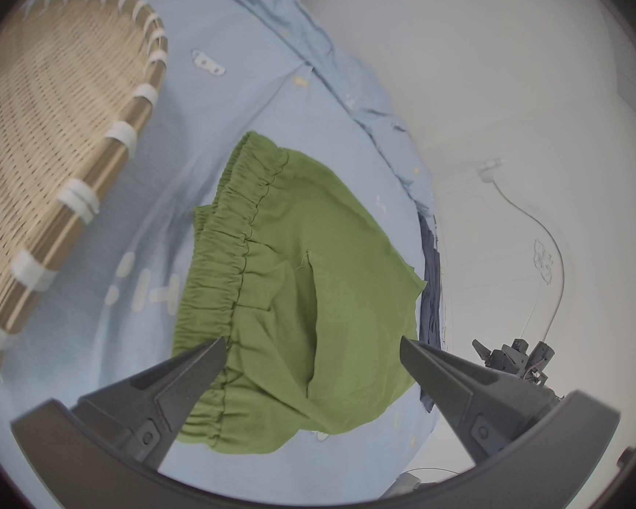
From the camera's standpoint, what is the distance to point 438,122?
117.7 cm

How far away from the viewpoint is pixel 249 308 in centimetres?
11.0

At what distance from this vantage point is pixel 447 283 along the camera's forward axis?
2.937ft

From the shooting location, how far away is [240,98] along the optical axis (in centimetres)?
16.8

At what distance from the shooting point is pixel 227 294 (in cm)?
9.9

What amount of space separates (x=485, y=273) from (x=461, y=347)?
38.0 centimetres

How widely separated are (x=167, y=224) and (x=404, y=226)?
0.55m

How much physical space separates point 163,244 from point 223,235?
0.05 metres

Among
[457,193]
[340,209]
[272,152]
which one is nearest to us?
[272,152]

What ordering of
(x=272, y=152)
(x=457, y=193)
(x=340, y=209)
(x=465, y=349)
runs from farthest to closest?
1. (x=457, y=193)
2. (x=465, y=349)
3. (x=340, y=209)
4. (x=272, y=152)

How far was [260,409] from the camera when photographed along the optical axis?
91 millimetres

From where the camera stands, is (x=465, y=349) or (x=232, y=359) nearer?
(x=232, y=359)

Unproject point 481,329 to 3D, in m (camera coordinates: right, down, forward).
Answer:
(0.768, 0.357, 0.691)

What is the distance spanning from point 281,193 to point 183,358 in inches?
4.84

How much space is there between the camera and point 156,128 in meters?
0.10

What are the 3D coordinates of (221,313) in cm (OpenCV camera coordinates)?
(-5.2, 3.2, 9.4)

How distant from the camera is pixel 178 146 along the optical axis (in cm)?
11.6

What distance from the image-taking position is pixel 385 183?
18.82 inches

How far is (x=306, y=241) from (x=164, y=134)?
0.15 m

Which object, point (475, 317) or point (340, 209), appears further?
point (475, 317)

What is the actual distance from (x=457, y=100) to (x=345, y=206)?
169.5 centimetres

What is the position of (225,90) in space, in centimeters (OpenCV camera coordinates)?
(-10.2, -18.2, 15.4)

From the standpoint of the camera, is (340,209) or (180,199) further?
(340,209)
